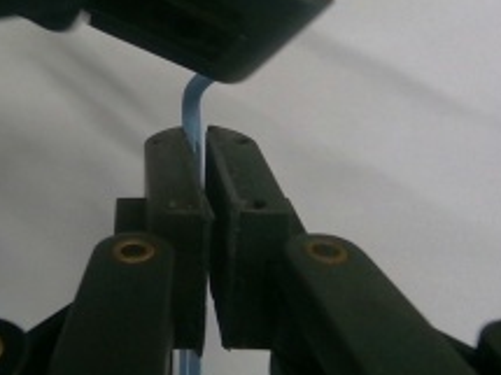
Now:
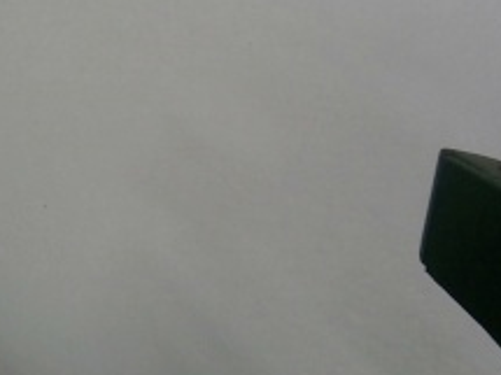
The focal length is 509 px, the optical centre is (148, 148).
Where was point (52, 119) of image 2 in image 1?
out of view
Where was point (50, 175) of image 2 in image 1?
out of view
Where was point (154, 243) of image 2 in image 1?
out of view
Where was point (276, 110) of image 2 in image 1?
out of view
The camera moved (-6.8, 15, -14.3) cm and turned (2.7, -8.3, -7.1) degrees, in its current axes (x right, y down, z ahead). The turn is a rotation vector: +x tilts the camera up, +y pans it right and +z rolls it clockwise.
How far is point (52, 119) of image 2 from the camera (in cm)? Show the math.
Same point in image 1: out of view, so can't triangulate
Estimated depth: about 26.8 cm
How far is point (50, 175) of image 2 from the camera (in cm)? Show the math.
Same point in image 1: out of view, so can't triangulate
Estimated depth: about 25.1 cm
